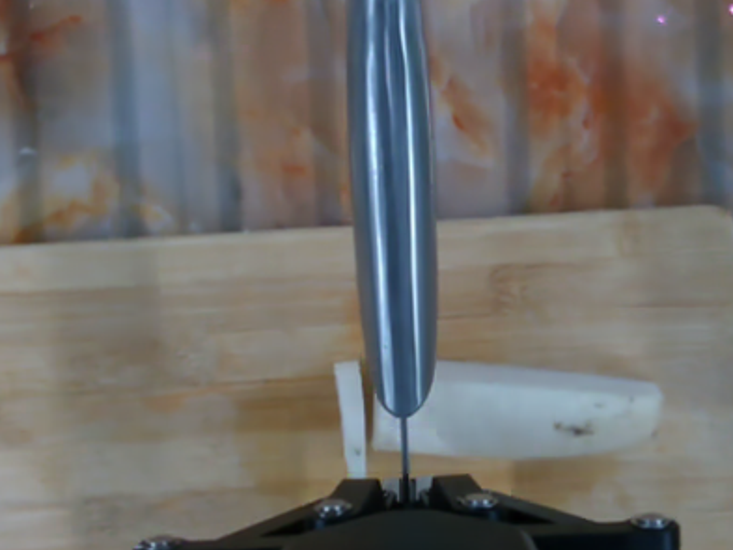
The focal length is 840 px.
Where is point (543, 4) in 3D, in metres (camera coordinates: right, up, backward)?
(0.073, 0.111, -0.343)

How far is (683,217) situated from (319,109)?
0.153 m

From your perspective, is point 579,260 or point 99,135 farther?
point 99,135

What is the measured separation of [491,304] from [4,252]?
0.630 feet

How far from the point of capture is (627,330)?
33.0 cm

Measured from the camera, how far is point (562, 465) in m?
0.332

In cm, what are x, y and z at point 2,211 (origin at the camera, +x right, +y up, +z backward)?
(-14.8, 2.6, -35.5)

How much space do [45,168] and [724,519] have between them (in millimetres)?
309

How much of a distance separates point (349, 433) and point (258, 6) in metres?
0.177

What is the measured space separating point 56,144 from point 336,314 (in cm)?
13.5

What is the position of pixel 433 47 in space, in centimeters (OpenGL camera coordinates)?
(2.8, 9.4, -34.6)

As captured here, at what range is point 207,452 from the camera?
338 millimetres

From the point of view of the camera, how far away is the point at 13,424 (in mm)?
340

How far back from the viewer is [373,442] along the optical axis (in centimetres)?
29.1

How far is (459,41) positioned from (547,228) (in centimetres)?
8.6

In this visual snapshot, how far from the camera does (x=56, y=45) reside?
1.152 ft

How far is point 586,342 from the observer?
1.086 feet

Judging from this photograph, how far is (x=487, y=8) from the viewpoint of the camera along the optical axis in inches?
13.54

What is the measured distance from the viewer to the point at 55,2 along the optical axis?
350mm
